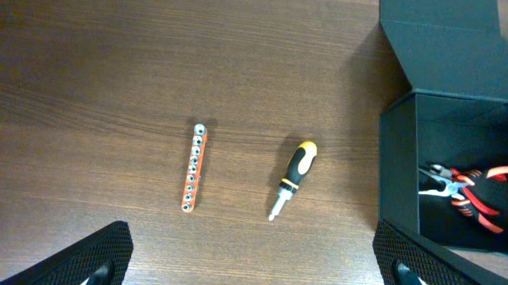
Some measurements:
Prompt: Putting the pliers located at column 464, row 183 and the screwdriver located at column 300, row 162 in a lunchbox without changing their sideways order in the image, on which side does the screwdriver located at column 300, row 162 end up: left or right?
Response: left

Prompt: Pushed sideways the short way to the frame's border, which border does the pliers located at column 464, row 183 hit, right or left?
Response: right

